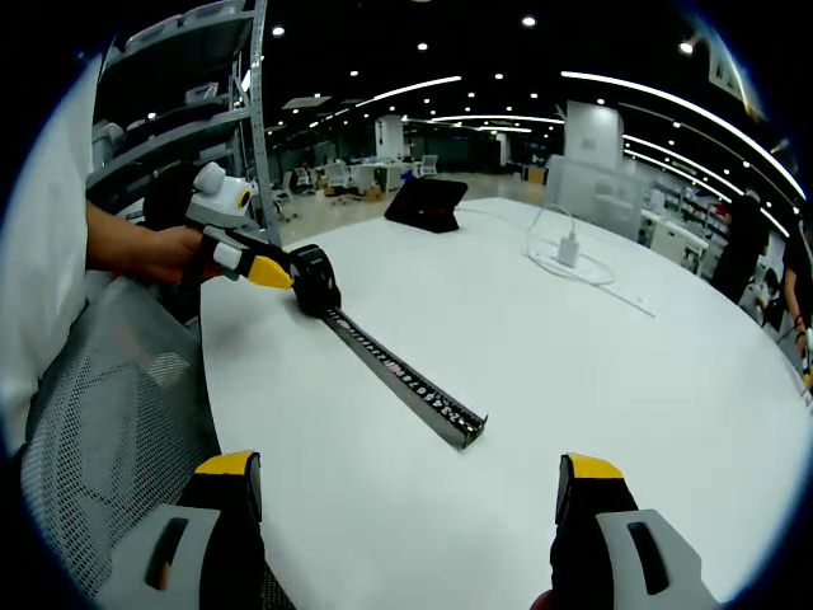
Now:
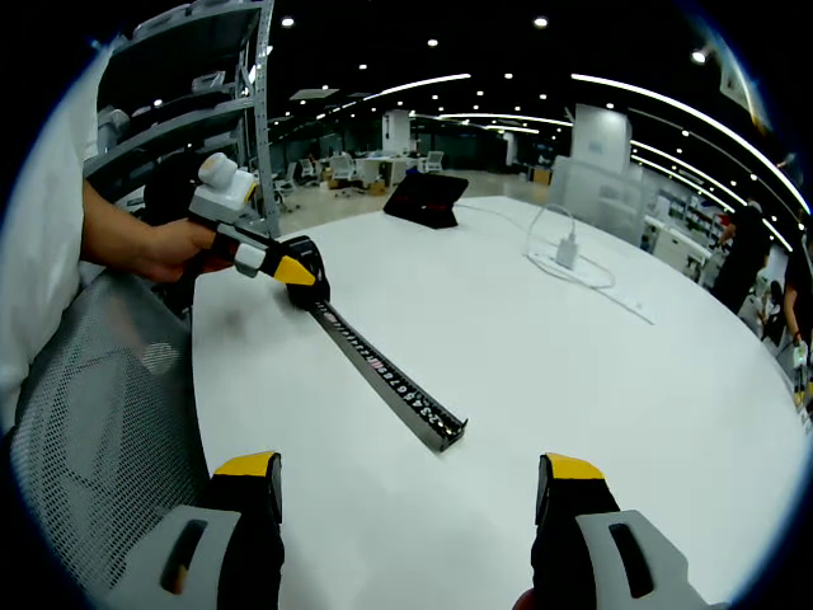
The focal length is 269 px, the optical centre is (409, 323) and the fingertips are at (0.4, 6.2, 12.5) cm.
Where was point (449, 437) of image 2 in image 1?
[471, 434]
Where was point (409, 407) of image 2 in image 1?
[430, 407]
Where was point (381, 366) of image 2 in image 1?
[399, 369]
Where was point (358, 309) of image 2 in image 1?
[370, 315]
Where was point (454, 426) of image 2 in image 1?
[475, 423]
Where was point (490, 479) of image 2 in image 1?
[511, 474]
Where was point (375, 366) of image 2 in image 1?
[393, 370]
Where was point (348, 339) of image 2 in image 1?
[364, 345]
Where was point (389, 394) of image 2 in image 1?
[408, 396]
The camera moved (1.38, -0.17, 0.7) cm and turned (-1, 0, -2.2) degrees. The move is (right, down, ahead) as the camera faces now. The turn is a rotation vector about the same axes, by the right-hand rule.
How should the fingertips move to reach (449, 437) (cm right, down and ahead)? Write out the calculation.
Same point in image 1: (471, 434)
Lens distortion: too large to triangulate
Estimated depth: about 18.2 cm
Right of the camera: about 2.9 cm
Down from the camera: about 8.3 cm
From the fingertips = (right, down, depth) - fingertips = (2.9, 8.3, 18.2) - (0.4, 6.2, 12.5) = (2.5, 2.1, 5.7) cm
Is that point where the fingertips would close? no
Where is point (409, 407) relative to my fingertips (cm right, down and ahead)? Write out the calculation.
Same point in image 1: (430, 407)
Lens distortion: small
Without the rotation = (430, 407) rotated by (1, 0, 2.2) degrees = (427, 403)
Disparity in x = 427 - 409 = 18 px
Pixels from centre = 427 - 409 = 18 px
Depth = (focal length * move right - pixels from centre * move ahead) / disparity = (269 * 1.38 - 18 * 0.7) / 18 = (371.22 - 12.6) / 18 = 358.62 / 18 = 19.9 cm
Right of the camera: about 0.0 cm
Down from the camera: about 6.4 cm
From the fingertips = (right, down, depth) - fingertips = (0.0, 6.4, 19.9) - (0.4, 6.2, 12.5) = (-0.4, 0.2, 7.4) cm
Is that point where the fingertips would close? no
